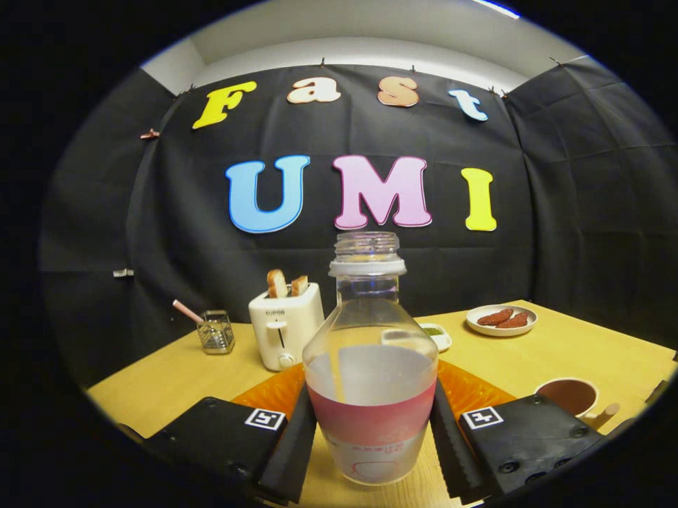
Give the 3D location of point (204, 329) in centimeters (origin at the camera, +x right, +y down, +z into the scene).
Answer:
(-32.1, 19.2, 44.4)

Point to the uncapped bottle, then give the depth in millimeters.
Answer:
(371, 367), 77 millimeters

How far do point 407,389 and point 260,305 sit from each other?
34.5 cm

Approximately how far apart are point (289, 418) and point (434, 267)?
777 millimetres

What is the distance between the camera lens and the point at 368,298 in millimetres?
92

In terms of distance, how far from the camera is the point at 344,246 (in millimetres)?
98

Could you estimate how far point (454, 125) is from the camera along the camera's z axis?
767 millimetres

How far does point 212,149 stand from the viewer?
698mm

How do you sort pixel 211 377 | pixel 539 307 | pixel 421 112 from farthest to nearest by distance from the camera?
pixel 421 112, pixel 539 307, pixel 211 377

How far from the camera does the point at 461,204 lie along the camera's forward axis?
2.512ft

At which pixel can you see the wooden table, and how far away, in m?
(554, 353), 0.275 m

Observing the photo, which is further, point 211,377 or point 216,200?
point 216,200

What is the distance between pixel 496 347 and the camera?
37.3cm

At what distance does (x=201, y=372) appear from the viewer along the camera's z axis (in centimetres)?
36.3

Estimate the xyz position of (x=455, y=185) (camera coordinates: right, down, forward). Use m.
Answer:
(0.429, -0.309, 0.764)

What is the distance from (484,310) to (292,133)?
942 millimetres

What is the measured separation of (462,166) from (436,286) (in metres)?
0.56

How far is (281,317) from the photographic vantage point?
36.9cm

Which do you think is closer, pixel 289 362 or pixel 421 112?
pixel 289 362
